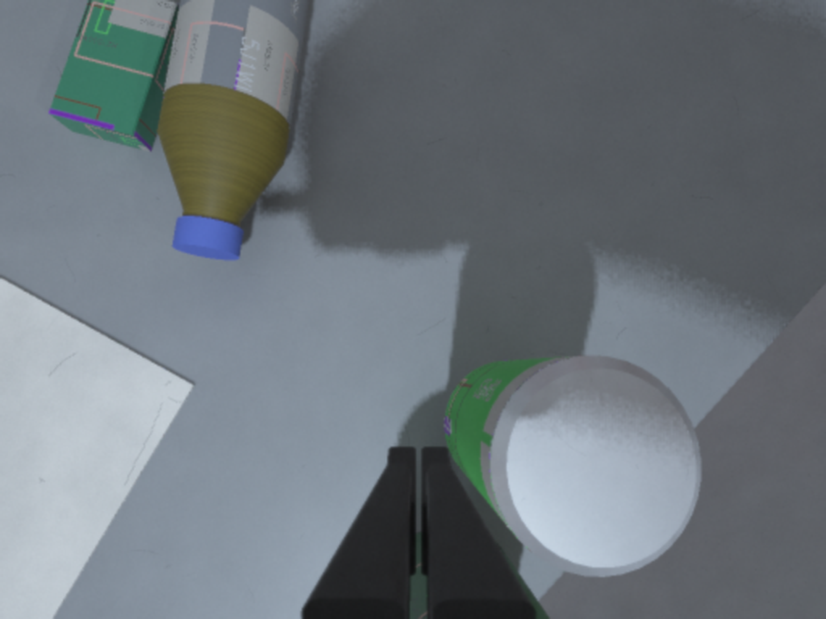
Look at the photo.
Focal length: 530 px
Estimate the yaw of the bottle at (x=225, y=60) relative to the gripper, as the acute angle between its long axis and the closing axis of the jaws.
around 84 deg
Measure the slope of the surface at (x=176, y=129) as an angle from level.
around 38 deg
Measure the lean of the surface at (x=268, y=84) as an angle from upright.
around 41 deg
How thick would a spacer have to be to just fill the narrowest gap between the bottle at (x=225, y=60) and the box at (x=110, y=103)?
around 0.01 meters
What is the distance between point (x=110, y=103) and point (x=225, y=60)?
around 0.08 meters
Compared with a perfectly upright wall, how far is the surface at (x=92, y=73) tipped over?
around 90 deg
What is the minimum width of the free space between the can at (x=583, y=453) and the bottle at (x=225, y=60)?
around 0.12 meters
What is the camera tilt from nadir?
around 7 deg
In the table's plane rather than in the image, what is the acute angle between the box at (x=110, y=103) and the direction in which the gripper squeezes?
around 76 deg
